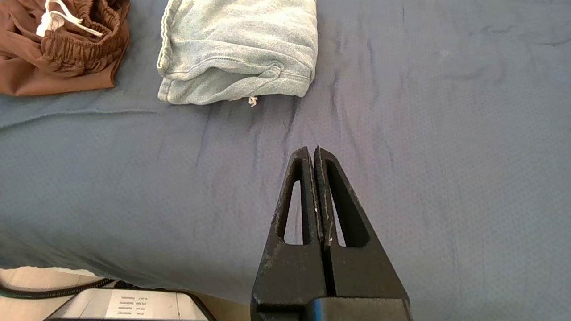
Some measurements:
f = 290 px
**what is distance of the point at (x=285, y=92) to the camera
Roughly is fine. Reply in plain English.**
From where the picture was taken, the point at (x=285, y=92) is about 17 in away.

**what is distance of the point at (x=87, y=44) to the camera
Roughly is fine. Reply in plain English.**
From where the picture was taken, the point at (x=87, y=44) is about 18 in away.

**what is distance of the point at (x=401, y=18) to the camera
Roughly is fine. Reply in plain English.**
From where the picture was taken, the point at (x=401, y=18) is about 20 in away.

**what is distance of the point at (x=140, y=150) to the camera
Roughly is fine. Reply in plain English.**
From where the picture was taken, the point at (x=140, y=150) is about 17 in away.

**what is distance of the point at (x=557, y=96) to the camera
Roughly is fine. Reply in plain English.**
From where the picture was taken, the point at (x=557, y=96) is about 18 in away.

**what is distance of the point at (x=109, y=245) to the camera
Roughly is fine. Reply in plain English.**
From where the picture was taken, the point at (x=109, y=245) is about 16 in away.

